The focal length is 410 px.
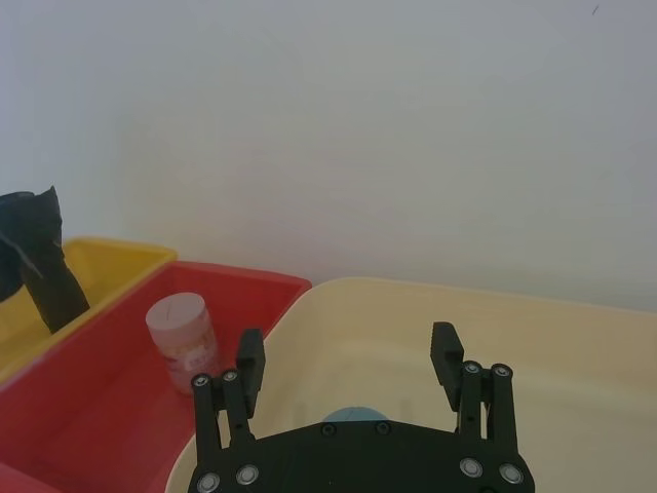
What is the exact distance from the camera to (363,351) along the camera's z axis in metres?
0.349

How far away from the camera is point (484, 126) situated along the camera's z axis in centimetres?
30.9

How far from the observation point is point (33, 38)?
0.441m

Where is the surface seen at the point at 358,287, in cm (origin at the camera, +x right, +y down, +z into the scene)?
(2.8, 3.3, 32.9)

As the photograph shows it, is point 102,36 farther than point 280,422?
Yes

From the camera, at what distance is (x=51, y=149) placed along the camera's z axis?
1.699 ft

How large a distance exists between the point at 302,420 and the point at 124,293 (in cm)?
20.7

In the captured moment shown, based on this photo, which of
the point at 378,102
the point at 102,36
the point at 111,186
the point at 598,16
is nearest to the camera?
the point at 598,16

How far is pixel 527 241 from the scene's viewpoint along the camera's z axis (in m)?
0.343

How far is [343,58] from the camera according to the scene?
318 millimetres

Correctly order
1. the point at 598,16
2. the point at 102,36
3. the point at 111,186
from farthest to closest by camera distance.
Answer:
the point at 111,186 → the point at 102,36 → the point at 598,16

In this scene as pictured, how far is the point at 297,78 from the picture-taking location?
343 millimetres

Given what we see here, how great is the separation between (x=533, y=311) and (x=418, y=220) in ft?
0.410

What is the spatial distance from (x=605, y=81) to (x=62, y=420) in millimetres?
483

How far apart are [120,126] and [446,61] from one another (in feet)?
1.190

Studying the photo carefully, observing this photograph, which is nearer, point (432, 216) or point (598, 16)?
point (598, 16)

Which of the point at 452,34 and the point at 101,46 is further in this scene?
the point at 101,46

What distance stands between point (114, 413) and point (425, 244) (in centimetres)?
31.0

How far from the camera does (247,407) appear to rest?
142 mm

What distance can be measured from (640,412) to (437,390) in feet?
0.430

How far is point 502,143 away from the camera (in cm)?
31.1

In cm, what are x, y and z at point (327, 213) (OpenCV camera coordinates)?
(0.4, -3.3, 39.9)

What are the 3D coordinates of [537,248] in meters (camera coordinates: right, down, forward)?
(0.182, 0.001, 0.343)
